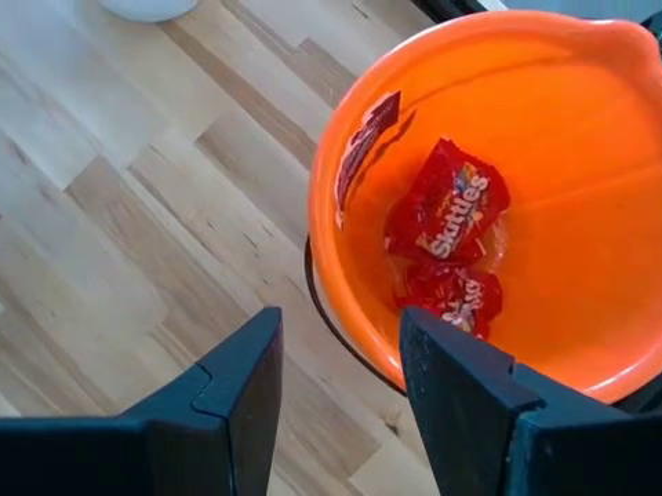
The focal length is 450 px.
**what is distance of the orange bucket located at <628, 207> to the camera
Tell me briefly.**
Around 8.4 inches.

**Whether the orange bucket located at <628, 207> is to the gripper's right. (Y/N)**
Y

